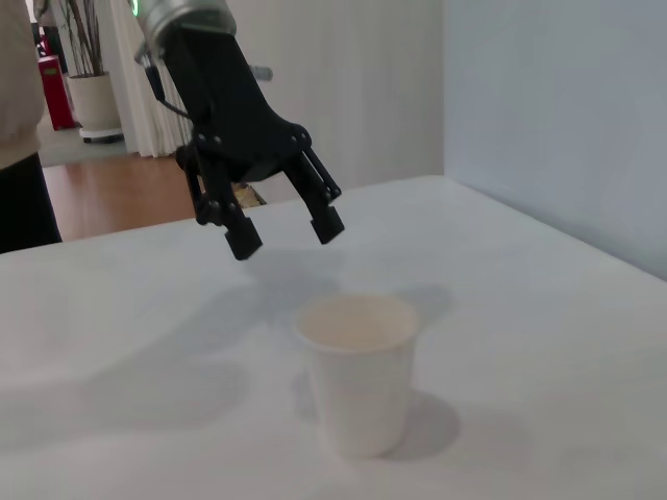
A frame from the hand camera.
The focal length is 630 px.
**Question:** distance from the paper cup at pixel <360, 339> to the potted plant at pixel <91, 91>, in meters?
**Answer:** 3.794 m

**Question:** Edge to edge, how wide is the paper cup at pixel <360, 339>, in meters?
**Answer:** 0.058 m

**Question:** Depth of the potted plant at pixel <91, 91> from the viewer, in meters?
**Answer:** 3.745 m

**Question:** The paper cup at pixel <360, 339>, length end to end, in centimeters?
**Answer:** 9.7 cm

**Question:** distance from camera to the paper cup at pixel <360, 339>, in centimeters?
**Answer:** 39.7 cm

